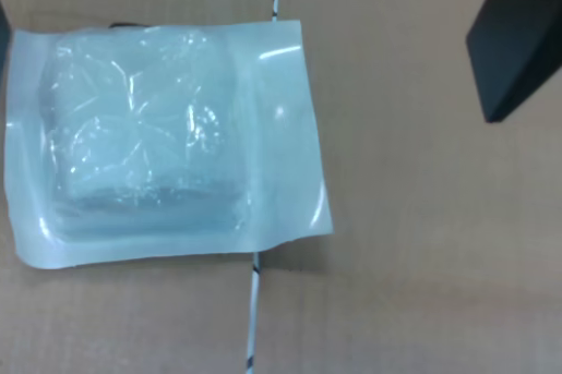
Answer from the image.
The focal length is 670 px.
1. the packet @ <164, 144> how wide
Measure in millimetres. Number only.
86
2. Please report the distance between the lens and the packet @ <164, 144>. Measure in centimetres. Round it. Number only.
17
